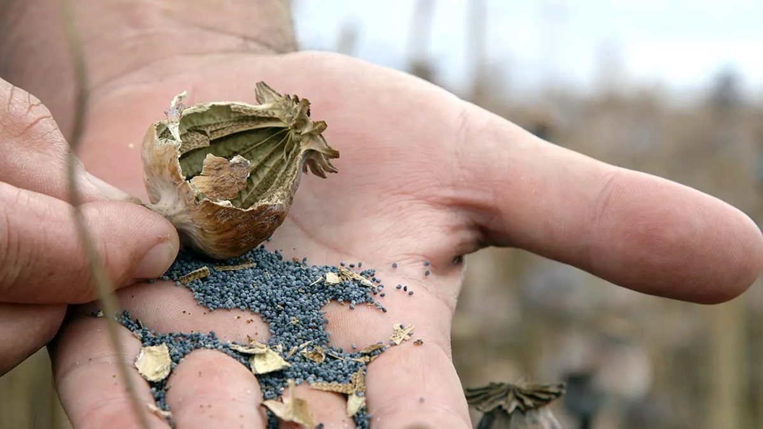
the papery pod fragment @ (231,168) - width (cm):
3.5
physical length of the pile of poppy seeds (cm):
5.7
